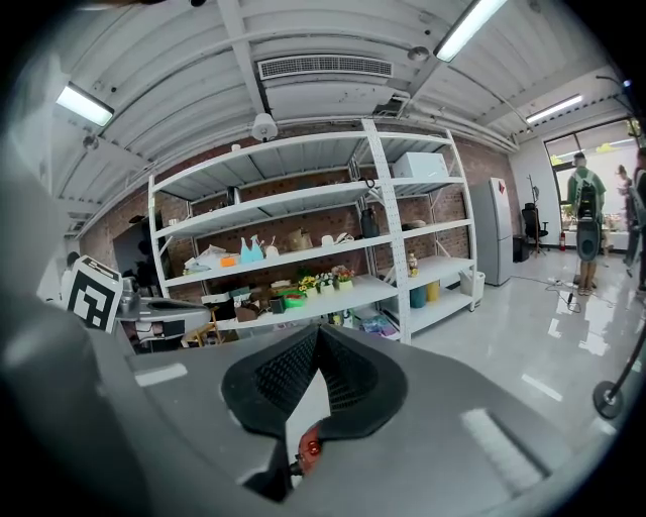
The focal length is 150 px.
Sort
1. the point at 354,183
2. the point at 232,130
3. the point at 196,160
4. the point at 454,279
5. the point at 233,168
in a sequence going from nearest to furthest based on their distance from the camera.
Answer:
the point at 354,183, the point at 233,168, the point at 232,130, the point at 196,160, the point at 454,279

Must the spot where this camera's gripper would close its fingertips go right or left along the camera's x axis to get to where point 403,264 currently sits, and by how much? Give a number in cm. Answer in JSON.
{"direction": "right", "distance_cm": 61.1}

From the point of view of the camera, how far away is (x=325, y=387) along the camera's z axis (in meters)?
0.957

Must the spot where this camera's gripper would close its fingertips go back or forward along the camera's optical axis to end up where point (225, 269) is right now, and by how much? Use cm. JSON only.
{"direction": "forward", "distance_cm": 84.9}

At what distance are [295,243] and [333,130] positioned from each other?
1505mm

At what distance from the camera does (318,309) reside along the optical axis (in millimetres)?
1057

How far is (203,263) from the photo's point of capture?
3.975ft

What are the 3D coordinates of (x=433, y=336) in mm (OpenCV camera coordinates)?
(1046, 746, 1165)

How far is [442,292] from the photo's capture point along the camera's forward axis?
154.4cm

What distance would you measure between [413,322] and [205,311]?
1.533 meters

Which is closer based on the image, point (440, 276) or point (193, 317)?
point (193, 317)

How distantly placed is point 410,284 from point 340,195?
0.893m

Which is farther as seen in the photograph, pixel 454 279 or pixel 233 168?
pixel 454 279

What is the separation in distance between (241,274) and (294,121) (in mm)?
1815

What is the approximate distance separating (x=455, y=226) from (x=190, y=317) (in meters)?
1.705

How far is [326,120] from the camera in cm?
139.9

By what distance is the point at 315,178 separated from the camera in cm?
155.9

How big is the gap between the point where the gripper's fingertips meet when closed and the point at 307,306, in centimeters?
107.2

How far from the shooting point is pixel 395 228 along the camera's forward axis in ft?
3.401

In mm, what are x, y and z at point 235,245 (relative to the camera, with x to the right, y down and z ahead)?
(-971, -135, 1560)

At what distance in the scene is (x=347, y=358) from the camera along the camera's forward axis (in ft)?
0.264

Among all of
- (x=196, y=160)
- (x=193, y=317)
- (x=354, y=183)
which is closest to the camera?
(x=193, y=317)

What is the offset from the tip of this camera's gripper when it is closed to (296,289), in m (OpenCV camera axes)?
(-0.240, 0.237, 1.274)

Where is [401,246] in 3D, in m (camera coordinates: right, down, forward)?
(0.579, -0.082, 1.054)

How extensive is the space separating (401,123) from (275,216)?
7.033 feet

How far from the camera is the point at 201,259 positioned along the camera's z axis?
120.5 cm

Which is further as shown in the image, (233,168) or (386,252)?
(386,252)
